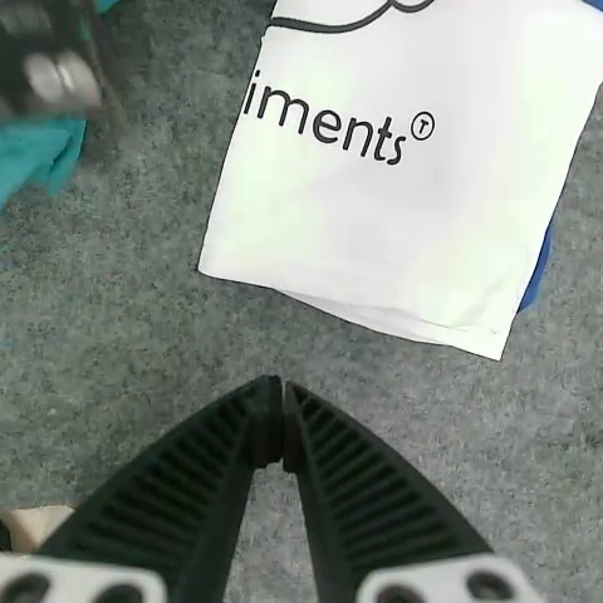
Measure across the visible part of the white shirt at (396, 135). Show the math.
Physical size ≈ 14.0 cm
Endpoints: (247, 89), (563, 187)
Size in the image = √((563 − 247)² + (187 − 89)²) = 331 px
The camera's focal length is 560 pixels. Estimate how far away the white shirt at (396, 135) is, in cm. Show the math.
Distance = focal length × physical size ÷ size in the image = 560 × 14.0 ÷ 331 = 23.7 cm
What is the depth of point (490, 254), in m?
0.246
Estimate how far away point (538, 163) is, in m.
0.245
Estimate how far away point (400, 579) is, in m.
0.074
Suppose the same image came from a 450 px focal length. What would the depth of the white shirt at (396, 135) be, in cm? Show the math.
Distance = focal length × physical size ÷ size in the image = 450 × 14.0 ÷ 331 = 19.0 cm
